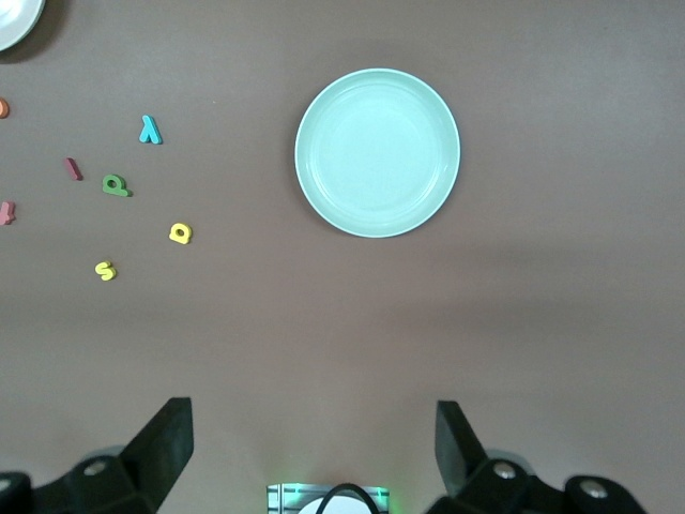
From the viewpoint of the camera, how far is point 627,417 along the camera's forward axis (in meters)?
0.626

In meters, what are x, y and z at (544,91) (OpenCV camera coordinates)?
(0.243, -0.204, 0.502)

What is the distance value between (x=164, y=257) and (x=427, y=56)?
426 millimetres

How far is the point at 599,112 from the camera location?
50.9 centimetres

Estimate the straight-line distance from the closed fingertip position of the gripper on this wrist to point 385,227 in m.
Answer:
0.387

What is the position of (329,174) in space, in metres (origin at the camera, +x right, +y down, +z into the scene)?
(-0.020, -0.107, 0.523)

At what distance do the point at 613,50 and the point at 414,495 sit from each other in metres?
0.690

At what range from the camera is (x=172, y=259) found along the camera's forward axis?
22.12 inches

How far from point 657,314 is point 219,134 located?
2.123 ft

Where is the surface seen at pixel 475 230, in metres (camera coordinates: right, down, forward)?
(0.173, -0.037, 0.549)

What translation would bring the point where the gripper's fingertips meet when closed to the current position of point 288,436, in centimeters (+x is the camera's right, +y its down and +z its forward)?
(-7.7, 21.6, 47.6)

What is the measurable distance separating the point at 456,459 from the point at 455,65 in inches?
19.07

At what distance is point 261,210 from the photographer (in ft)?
1.782

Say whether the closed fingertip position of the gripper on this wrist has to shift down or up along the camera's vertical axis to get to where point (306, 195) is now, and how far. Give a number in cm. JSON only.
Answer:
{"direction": "up", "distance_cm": 13.8}

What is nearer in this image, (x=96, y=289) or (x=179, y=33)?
(x=179, y=33)

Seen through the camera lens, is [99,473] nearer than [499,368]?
Yes

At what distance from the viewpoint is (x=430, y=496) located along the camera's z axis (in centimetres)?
66.9

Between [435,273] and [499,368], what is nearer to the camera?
[435,273]

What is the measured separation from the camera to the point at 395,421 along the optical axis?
631 mm

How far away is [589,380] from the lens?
2.002ft

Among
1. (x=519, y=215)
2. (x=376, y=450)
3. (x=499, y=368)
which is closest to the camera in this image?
(x=519, y=215)

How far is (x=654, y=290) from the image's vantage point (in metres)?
0.572

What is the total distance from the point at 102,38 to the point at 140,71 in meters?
0.055

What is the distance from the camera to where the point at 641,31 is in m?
0.484

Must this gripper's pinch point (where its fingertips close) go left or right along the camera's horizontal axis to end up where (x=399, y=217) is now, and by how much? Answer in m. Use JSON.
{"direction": "right", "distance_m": 0.081}

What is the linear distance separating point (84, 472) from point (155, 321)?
0.526 m

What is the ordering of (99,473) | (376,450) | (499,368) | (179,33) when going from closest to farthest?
(99,473), (179,33), (499,368), (376,450)
